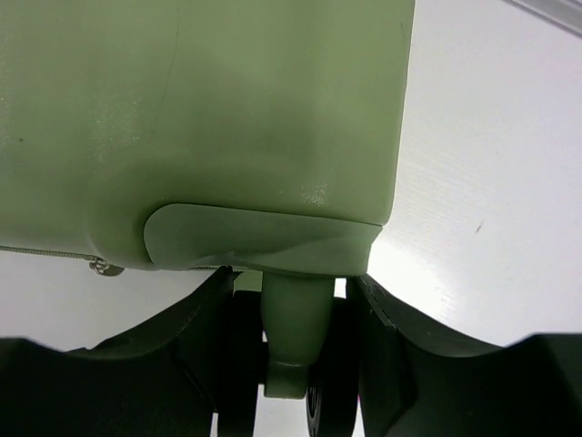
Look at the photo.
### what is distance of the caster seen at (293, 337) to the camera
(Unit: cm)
approximately 11.6 cm

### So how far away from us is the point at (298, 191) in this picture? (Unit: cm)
approximately 9.9 cm

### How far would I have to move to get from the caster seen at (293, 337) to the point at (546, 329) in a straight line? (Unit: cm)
approximately 34.1 cm

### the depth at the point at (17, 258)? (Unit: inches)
approximately 12.8 in

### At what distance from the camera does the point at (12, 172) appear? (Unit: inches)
approximately 3.9 in

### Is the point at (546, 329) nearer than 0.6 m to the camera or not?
yes

